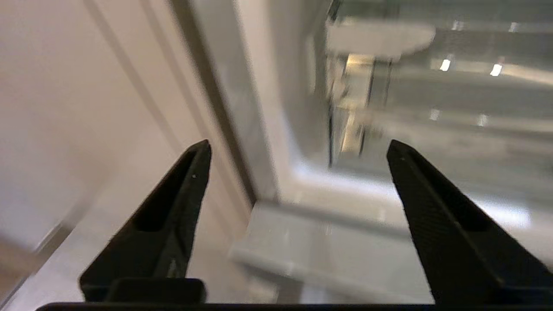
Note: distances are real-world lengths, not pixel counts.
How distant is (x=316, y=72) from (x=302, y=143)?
0.07 metres

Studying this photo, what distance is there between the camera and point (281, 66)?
177mm

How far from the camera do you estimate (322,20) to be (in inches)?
6.17

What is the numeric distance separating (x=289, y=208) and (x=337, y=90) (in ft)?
0.47

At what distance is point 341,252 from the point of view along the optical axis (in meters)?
0.25

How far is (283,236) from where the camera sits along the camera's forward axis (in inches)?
10.63

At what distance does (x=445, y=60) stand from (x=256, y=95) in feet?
0.37

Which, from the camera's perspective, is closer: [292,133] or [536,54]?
[536,54]

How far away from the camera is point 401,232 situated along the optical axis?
0.25 meters

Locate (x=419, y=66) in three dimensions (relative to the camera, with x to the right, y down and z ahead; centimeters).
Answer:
(8.0, -5.1, 15.9)

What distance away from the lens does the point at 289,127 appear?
219 millimetres

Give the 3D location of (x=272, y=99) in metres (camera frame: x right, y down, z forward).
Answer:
(-0.004, -0.038, 0.194)

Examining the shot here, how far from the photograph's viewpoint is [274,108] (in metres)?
0.20

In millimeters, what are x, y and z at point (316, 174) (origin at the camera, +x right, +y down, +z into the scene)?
(34, 17, 251)

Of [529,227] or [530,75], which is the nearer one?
[530,75]

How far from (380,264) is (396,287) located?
0.02m

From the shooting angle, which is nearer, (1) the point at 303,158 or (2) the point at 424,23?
(2) the point at 424,23

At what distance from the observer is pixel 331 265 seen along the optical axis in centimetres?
24.7

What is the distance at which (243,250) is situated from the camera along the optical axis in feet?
0.88

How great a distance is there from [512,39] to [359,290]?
0.20 meters

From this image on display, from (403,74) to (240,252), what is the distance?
8.08 inches
